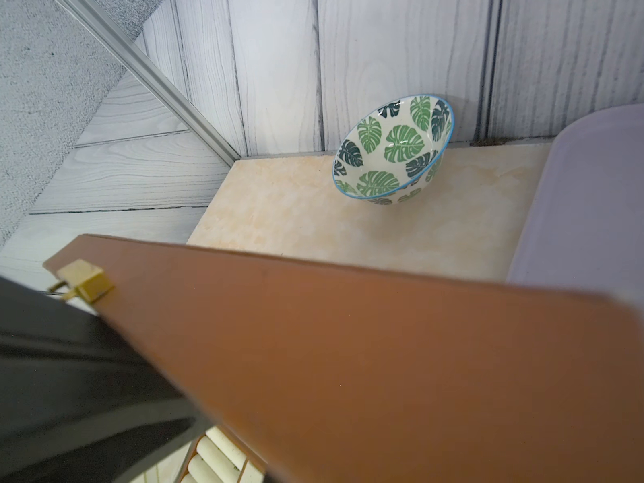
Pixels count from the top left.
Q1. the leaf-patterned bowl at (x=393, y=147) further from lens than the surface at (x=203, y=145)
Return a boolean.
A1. false

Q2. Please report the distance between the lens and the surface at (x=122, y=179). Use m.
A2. Its depth is about 0.478 metres.

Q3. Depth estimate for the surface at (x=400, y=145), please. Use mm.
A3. I'd say 325 millimetres.

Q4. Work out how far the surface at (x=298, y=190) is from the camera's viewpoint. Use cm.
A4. The surface at (x=298, y=190) sits about 42.4 centimetres away.

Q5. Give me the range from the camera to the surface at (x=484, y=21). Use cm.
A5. It's 23.5 centimetres away.

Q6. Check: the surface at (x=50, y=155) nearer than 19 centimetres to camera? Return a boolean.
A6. false

